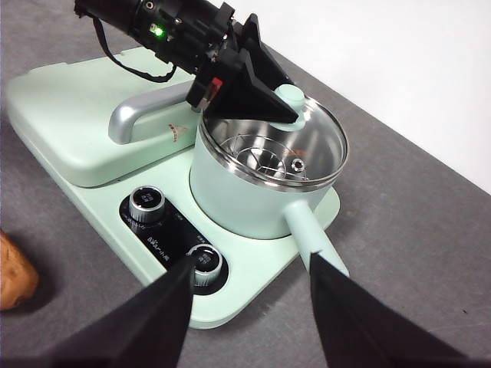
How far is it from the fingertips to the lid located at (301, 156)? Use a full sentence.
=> The lid located at (301, 156) is located 28.8 centimetres from the end effector's fingertips.
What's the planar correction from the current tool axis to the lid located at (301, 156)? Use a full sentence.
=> In gripper coordinates, pointing the fingers straight at the lid located at (301, 156) calls for a shift of 5.7 centimetres to the right and 4.4 centimetres down.
